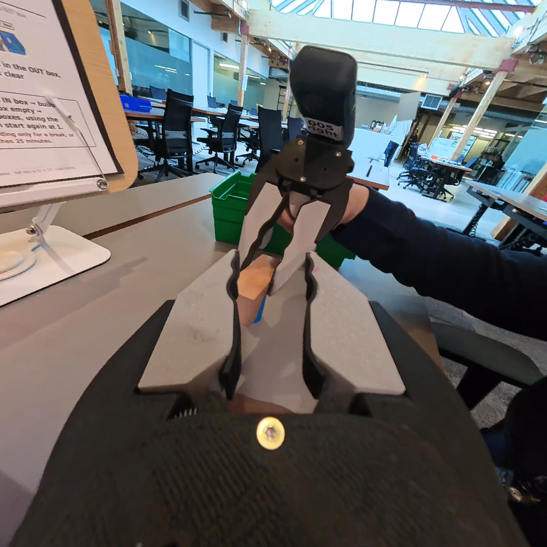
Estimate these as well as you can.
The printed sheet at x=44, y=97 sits 0.24 meters from the camera.
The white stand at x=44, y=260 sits 0.33 meters from the camera.
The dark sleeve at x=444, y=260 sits 0.32 meters from the camera.
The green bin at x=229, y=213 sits 0.43 meters from the camera.
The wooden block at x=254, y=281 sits 0.21 meters from the camera.
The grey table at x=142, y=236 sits 0.44 meters from the camera.
